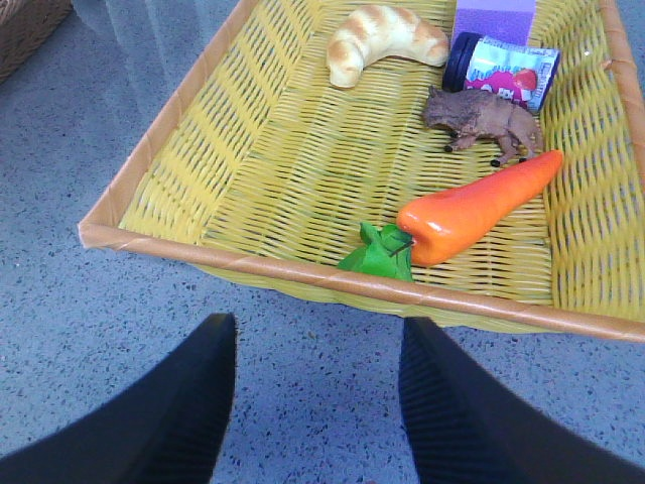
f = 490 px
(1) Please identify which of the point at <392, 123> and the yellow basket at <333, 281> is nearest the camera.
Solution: yellow basket at <333, 281>
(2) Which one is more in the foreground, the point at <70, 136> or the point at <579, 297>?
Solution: point at <579, 297>
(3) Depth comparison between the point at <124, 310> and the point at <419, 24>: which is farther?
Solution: point at <419, 24>
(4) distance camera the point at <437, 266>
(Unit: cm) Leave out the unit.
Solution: 30.1
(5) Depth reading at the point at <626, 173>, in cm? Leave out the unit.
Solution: 28.2
